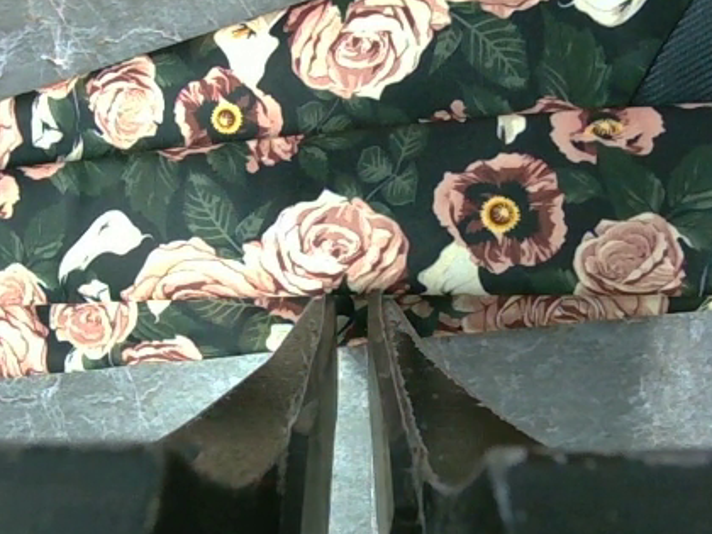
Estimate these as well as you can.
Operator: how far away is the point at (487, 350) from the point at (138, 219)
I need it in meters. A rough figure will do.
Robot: Around 0.08 m
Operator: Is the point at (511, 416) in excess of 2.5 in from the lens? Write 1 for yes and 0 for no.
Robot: 1
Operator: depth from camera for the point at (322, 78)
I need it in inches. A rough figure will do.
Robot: Around 6 in
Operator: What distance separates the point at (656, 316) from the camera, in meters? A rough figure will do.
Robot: Around 0.14 m
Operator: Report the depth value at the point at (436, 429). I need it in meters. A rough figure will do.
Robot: Around 0.08 m
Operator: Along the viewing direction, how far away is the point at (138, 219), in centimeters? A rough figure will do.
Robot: Around 16 cm
